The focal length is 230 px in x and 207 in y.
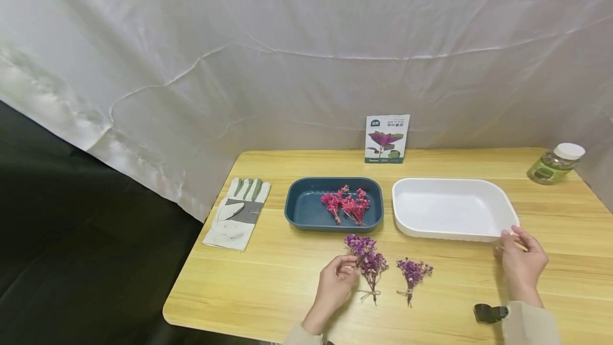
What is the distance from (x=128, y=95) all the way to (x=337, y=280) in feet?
1.853

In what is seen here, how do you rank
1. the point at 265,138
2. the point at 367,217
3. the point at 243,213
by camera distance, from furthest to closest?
1. the point at 265,138
2. the point at 243,213
3. the point at 367,217

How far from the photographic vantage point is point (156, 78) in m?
0.491

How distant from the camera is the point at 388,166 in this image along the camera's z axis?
732mm

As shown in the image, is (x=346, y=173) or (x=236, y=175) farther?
(x=236, y=175)

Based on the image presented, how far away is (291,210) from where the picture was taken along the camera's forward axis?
0.659 m

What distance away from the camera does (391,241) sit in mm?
566

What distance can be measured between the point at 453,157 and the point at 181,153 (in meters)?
0.811

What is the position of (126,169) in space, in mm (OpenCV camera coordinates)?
(-348, -7, 444)

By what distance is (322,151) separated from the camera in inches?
32.58

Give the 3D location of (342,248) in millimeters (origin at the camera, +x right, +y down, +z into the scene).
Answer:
(93, 215, 582)

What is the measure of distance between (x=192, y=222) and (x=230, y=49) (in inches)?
19.81

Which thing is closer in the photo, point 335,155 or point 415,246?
point 415,246

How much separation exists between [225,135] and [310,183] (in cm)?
32.7

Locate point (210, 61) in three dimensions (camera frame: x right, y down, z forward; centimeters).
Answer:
(-23.9, -30.7, 57.4)

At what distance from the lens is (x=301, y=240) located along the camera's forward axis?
2.000ft

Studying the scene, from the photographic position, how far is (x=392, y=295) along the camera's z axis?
18.87 inches

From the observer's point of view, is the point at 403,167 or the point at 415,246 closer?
the point at 415,246

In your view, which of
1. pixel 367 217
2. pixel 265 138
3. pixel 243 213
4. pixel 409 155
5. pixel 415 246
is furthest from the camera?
pixel 265 138

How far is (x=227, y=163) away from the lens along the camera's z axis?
2.625 feet

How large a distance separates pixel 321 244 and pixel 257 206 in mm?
232

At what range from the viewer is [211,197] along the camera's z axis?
724 millimetres

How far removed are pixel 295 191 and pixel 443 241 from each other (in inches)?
16.18
